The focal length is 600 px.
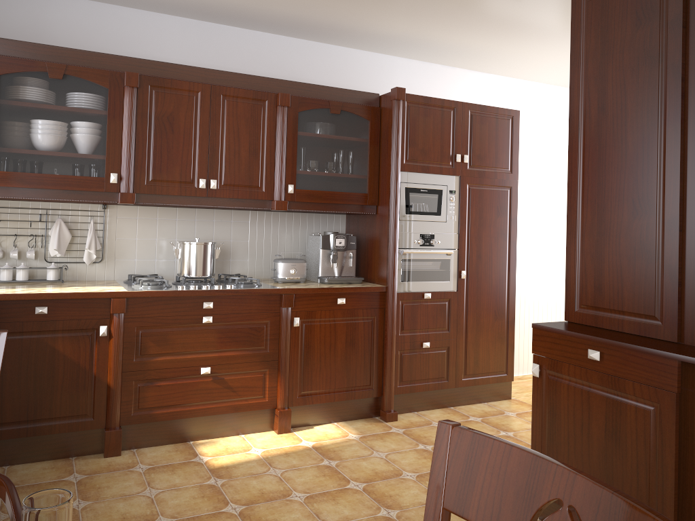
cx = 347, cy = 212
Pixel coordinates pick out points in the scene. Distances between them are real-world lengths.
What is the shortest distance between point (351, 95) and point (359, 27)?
449 millimetres

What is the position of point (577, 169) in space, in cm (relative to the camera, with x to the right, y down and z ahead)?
(95, -18, 248)

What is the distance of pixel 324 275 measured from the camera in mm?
3763

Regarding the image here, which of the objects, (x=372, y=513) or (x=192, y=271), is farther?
(x=192, y=271)

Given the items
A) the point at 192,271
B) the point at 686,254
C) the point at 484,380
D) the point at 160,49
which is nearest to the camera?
the point at 686,254

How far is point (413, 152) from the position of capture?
3.82 m

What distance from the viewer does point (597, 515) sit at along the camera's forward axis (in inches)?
20.8

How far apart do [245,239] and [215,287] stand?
0.70 metres

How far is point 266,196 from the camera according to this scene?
3.49 m

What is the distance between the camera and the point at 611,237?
7.61 feet

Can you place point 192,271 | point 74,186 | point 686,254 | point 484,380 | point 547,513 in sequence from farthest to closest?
point 484,380 > point 192,271 > point 74,186 > point 547,513 > point 686,254

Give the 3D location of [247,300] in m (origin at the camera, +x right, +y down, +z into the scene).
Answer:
(-0.55, 0.49, 3.31)

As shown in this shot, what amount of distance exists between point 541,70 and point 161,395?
3.59m

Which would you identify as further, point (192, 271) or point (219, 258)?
point (219, 258)

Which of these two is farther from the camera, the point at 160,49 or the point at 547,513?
the point at 160,49

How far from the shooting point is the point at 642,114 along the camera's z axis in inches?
87.3

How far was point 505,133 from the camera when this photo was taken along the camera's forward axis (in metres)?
4.16

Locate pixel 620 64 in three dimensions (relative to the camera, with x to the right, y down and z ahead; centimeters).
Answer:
(105, -57, 231)

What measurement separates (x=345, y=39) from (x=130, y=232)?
1891 millimetres

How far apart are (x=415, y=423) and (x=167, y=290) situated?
1.67 metres

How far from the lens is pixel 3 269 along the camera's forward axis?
3177mm

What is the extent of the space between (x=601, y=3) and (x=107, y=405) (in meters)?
2.90

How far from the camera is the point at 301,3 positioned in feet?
11.3
